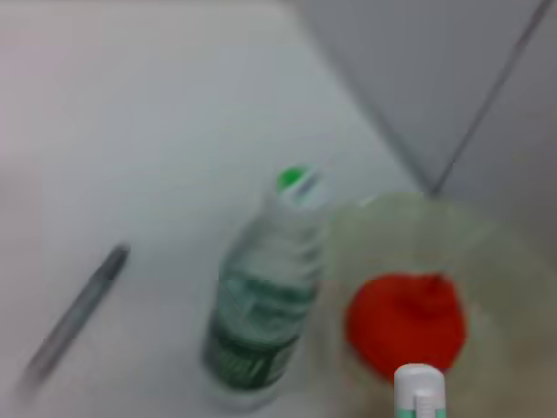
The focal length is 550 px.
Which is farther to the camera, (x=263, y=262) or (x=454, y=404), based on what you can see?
(x=454, y=404)

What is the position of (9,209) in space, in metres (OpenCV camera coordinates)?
(-0.214, 0.000, 0.448)

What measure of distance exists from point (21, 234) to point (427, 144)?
1.285ft

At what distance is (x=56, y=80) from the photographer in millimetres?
567

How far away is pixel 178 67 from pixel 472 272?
1.253 ft

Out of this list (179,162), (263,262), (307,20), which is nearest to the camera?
(263,262)

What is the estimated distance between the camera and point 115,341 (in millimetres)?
390

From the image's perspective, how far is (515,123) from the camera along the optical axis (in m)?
0.47

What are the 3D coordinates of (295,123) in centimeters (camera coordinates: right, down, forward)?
(1.9, -9.4, 60.5)

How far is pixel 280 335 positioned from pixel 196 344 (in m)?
0.11

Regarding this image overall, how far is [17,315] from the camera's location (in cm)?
38.9

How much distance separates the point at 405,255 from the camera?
485 millimetres

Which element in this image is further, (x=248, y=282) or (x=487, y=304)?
(x=487, y=304)

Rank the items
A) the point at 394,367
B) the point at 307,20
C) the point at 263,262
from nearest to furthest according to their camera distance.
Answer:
the point at 263,262 → the point at 394,367 → the point at 307,20

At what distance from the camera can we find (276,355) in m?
0.33

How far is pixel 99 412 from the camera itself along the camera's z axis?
355 mm

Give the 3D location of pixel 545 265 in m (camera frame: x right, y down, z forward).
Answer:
(0.213, 0.045, 0.445)

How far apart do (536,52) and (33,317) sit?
1.413 feet

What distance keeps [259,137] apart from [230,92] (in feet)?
0.25

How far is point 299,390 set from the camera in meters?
0.39

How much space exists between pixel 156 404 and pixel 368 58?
17.89 inches

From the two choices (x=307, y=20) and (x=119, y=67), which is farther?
(x=307, y=20)

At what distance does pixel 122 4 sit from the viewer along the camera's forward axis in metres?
0.69
